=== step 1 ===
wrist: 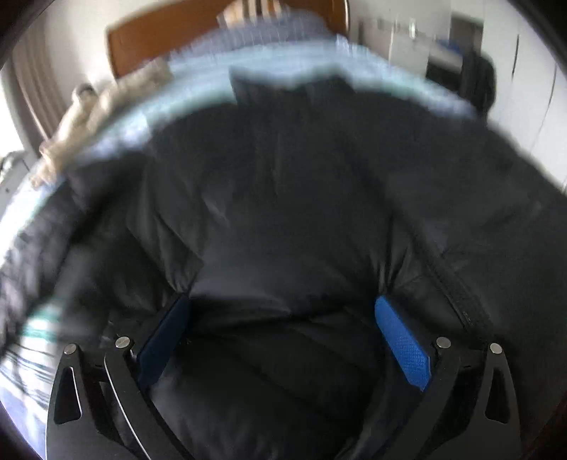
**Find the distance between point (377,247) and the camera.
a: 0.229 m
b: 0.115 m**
b

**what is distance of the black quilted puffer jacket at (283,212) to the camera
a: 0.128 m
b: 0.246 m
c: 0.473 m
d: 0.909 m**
a

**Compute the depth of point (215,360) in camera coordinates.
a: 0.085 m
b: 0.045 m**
a

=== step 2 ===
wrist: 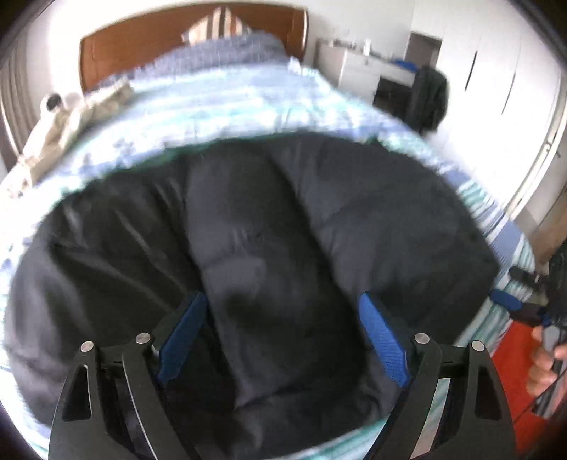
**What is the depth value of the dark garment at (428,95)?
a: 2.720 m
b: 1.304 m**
b

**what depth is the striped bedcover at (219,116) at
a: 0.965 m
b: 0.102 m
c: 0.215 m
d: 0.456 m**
d

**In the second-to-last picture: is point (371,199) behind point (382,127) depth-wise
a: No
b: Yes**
a

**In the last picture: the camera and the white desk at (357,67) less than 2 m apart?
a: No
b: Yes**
b

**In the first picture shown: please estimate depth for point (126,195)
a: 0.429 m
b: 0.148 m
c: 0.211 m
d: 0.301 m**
b

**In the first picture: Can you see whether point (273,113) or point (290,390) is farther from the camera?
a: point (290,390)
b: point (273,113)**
b

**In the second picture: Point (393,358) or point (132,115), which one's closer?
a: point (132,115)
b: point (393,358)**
b

